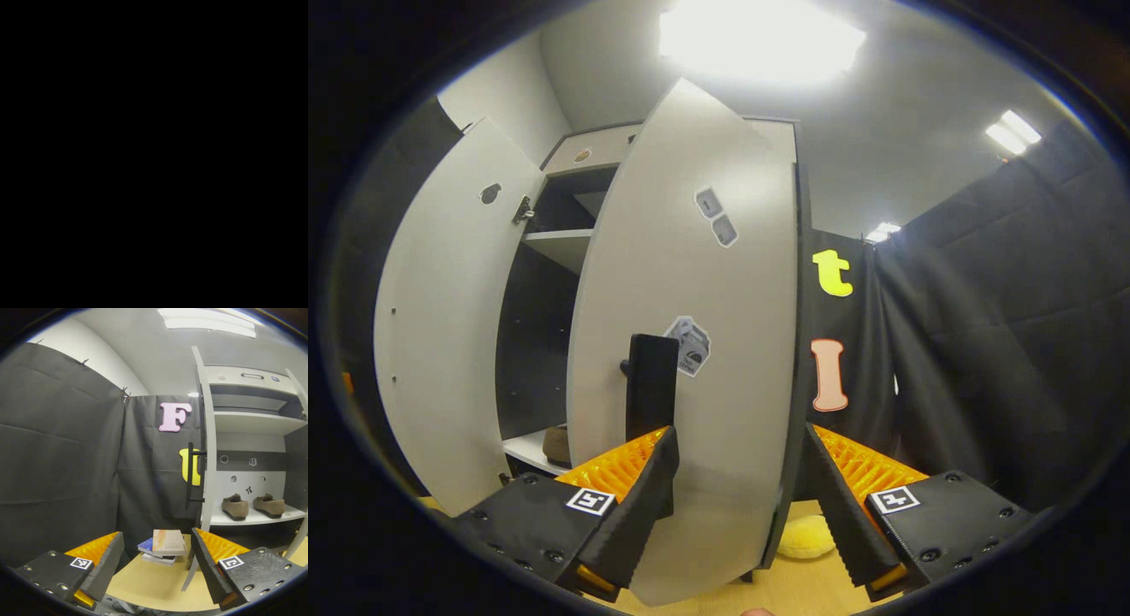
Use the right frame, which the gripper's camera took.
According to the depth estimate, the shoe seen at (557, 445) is 337 millimeters from the camera.
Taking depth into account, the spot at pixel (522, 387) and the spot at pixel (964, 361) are 1174 millimeters apart.
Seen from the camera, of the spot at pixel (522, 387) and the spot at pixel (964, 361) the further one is the spot at pixel (964, 361).
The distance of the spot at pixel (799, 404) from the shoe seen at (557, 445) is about 384 millimeters.
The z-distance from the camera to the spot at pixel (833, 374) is 967 millimeters.
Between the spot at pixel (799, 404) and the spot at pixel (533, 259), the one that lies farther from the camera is the spot at pixel (533, 259).
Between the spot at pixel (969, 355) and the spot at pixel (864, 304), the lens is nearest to the spot at pixel (969, 355).
